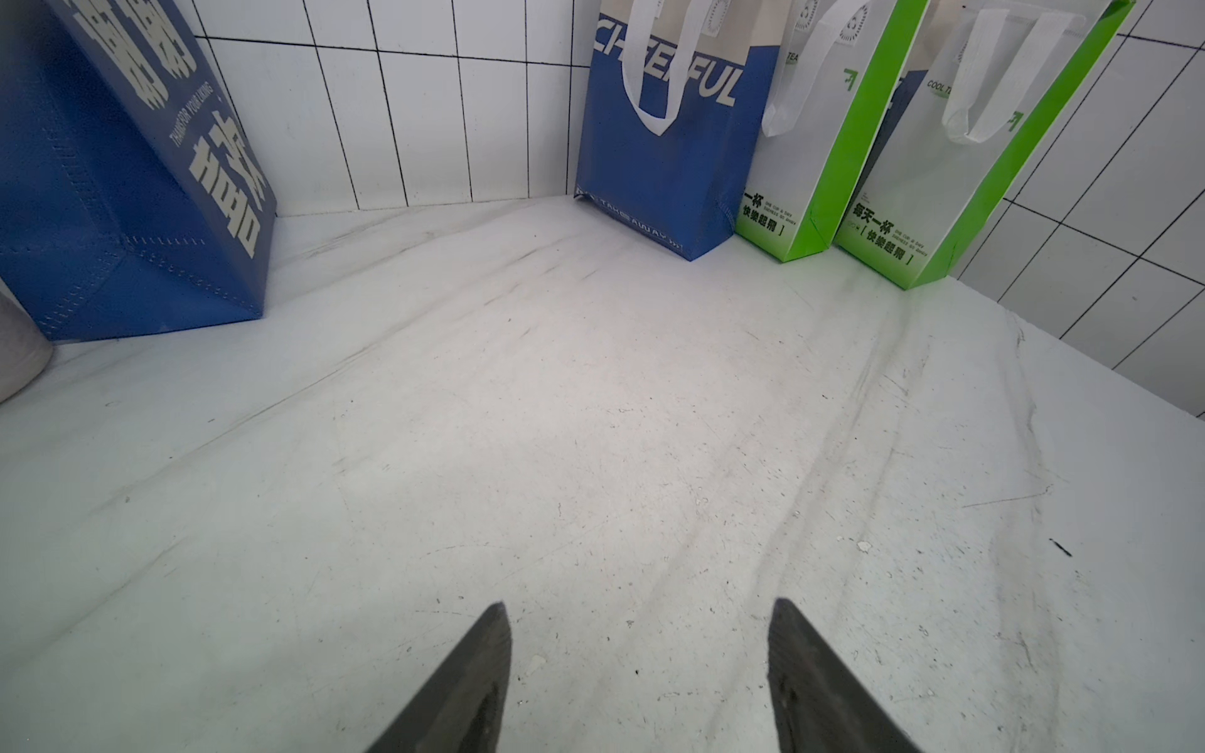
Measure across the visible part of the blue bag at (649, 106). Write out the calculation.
True size ≈ 19.0 cm
Edge pixels: (587, 91), (757, 134)
Apparent size = √((757 - 587)² + (134 - 91)²) = 175 px
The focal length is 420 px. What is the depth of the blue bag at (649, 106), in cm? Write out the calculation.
Depth = focal length · true size / apparent size = 420 · 19.0 / 175 = 45.6 cm
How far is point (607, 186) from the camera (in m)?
0.504
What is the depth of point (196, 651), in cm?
17.4
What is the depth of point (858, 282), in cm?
51.7
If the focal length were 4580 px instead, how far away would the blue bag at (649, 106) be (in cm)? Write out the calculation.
Depth = focal length · true size / apparent size = 4580 · 19.0 / 175 = 497.3 cm
